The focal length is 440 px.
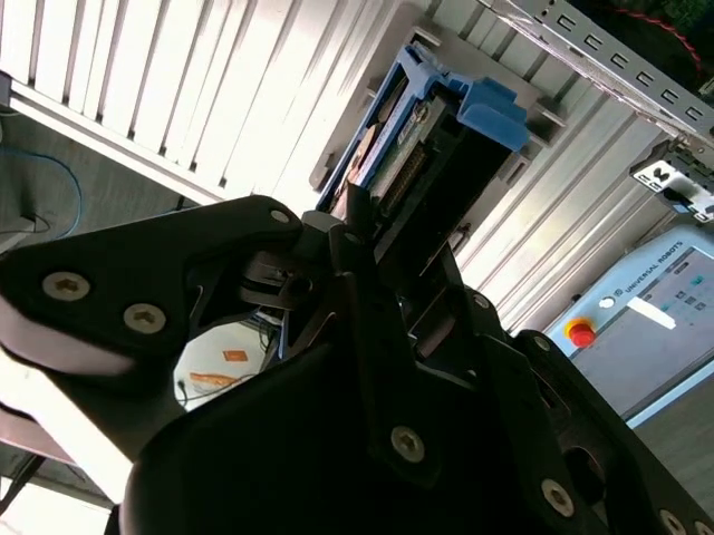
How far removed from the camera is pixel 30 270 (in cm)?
6.9

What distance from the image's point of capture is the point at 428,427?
7.2 cm

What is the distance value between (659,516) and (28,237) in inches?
76.71

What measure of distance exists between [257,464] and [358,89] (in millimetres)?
456

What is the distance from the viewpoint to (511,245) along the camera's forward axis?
547mm

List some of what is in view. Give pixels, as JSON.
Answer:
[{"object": "disk", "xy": [430, 127]}]

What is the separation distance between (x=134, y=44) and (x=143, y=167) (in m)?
0.142

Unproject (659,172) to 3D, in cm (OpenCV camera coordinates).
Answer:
(24.7, -7.5, 35.4)

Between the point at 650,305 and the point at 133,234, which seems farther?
the point at 650,305

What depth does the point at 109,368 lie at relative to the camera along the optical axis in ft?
0.219

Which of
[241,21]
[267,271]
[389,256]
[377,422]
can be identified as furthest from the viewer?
[241,21]

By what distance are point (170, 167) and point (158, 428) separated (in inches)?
20.99

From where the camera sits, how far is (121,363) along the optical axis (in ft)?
0.217

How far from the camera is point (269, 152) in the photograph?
51.8 cm

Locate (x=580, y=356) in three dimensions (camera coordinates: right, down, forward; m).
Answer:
(0.300, 0.121, 0.585)

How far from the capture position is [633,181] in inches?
19.24

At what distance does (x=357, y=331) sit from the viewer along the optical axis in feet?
0.278

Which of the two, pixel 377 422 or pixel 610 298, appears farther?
pixel 610 298
